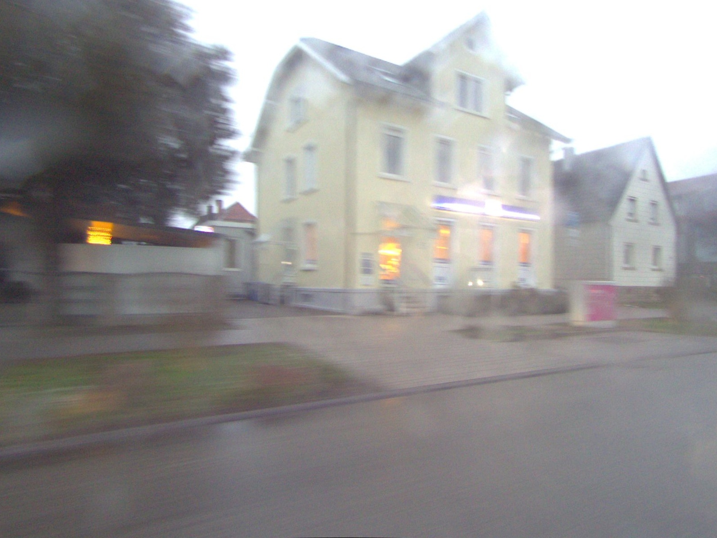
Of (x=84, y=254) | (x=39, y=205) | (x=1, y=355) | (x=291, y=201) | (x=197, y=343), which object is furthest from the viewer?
(x=291, y=201)

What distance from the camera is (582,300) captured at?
1389 cm

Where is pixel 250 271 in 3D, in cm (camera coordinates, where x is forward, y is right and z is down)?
(2744, -673, 14)

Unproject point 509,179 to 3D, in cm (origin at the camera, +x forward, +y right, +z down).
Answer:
(2182, 741, -422)

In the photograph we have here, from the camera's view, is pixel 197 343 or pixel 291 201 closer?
pixel 197 343

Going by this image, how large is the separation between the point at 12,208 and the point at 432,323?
37.7 ft

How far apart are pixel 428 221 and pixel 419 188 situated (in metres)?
1.45

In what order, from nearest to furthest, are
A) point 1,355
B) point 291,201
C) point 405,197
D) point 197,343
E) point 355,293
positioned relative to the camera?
point 197,343, point 1,355, point 355,293, point 405,197, point 291,201

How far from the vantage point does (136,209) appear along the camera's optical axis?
16648 mm

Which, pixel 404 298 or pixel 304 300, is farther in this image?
pixel 304 300

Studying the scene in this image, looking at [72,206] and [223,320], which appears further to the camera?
[72,206]

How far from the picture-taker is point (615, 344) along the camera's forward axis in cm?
1058

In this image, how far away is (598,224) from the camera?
86.0 feet

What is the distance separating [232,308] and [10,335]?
6.60m

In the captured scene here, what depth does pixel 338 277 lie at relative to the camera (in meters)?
17.8

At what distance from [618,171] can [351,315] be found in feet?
71.0

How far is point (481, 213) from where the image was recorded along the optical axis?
20.7 meters

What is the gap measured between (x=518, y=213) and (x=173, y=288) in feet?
61.5

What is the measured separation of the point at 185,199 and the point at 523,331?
359 inches

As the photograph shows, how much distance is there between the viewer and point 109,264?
1194 cm

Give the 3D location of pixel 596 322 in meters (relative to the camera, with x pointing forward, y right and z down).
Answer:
(14.06, 7.50, 1.63)

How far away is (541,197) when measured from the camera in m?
23.0

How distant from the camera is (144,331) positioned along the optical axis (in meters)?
11.0
